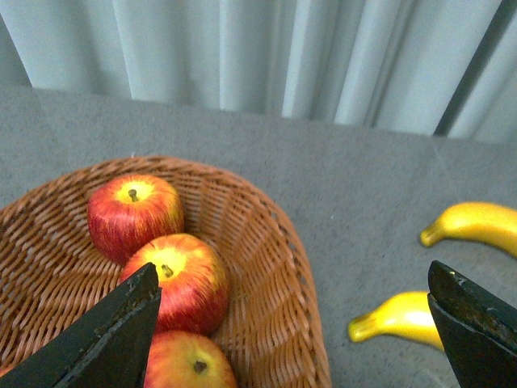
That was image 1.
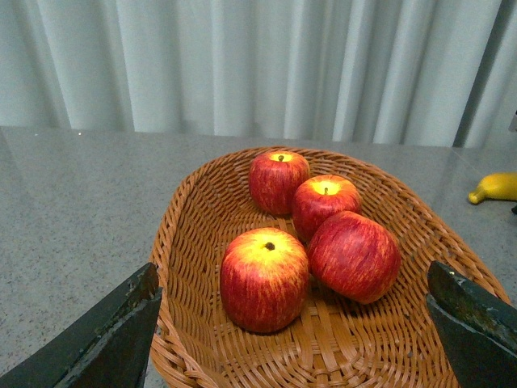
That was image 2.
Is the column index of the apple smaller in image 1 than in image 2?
yes
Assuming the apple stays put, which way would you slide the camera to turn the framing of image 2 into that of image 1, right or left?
right
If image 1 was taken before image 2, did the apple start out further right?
no
